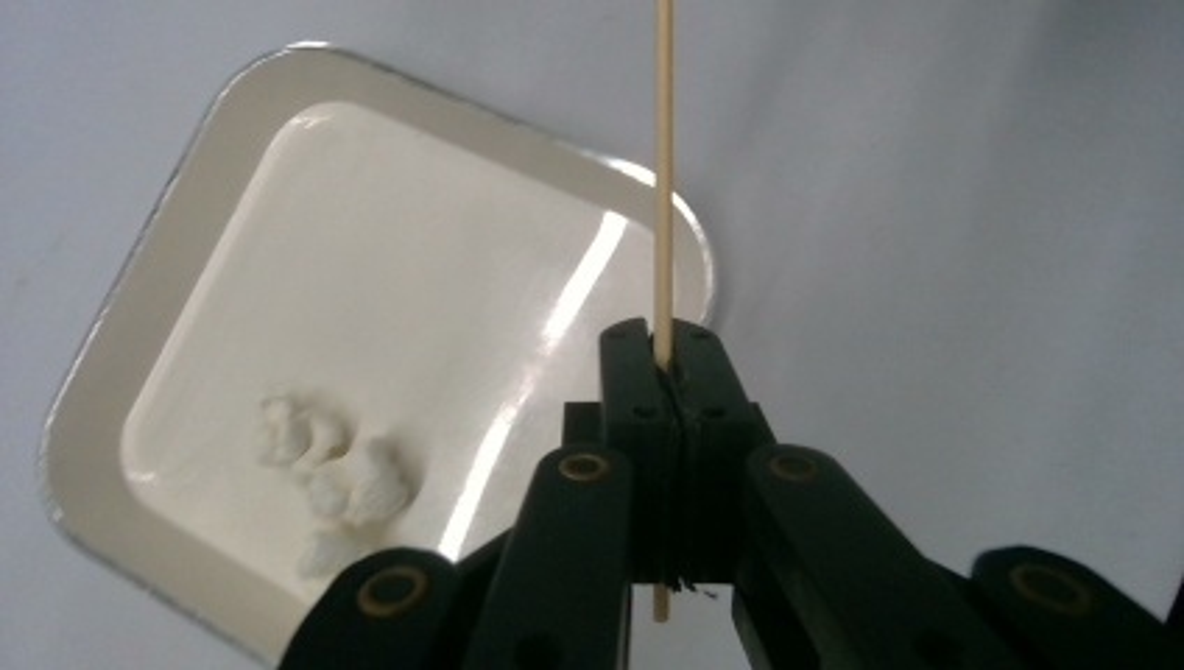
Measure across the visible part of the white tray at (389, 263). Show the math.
Real size ~ 15.0 cm
Edge pixels: (204, 619), (483, 113)
Apparent size = sqrt((483 - 204)**2 + (619 - 113)**2) = 578 px
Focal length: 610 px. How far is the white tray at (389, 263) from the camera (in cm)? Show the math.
Depth = focal length * real size / apparent size = 610 * 15.0 / 578 = 15.8 cm
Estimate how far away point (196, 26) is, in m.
0.194
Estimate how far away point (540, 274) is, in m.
0.169
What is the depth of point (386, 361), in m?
0.172
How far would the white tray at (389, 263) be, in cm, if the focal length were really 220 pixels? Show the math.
Depth = focal length * real size / apparent size = 220 * 15.0 / 578 = 5.7 cm
